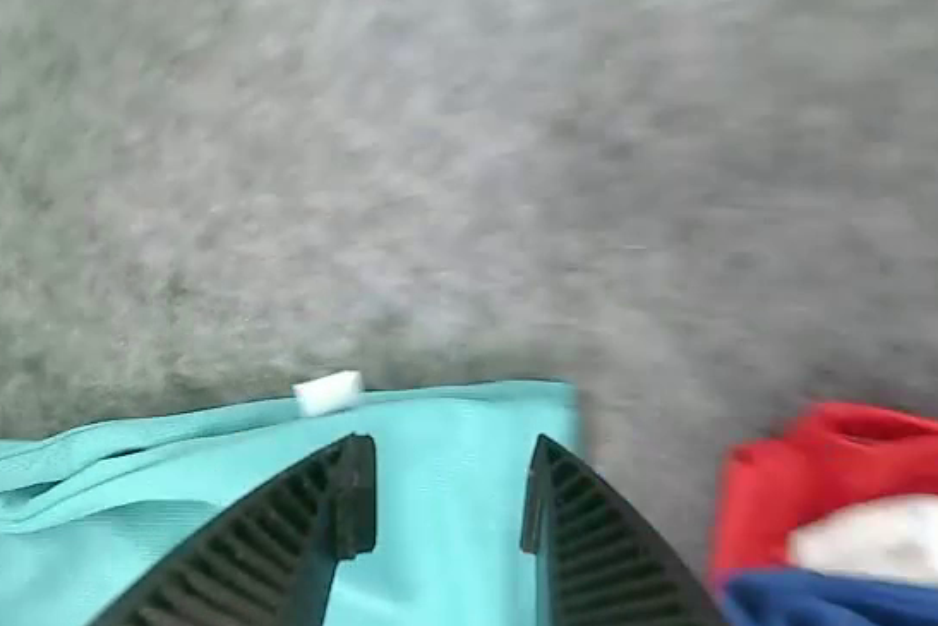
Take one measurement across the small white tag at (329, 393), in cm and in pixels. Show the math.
Real size ≈ 1.8 cm
Edges: (299, 402), (362, 384)
Size in pixels = √((362 - 299)² + (402 - 384)²) = 66 px
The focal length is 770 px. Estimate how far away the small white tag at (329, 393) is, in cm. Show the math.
Depth = focal length · real size / size in pixels = 770 · 1.8 / 66 = 21.0 cm
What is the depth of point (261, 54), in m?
0.188
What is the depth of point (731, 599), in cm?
17.3
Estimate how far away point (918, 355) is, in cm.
21.3
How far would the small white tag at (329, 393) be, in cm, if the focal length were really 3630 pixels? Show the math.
Depth = focal length · real size / size in pixels = 3630 · 1.8 / 66 = 99.0 cm
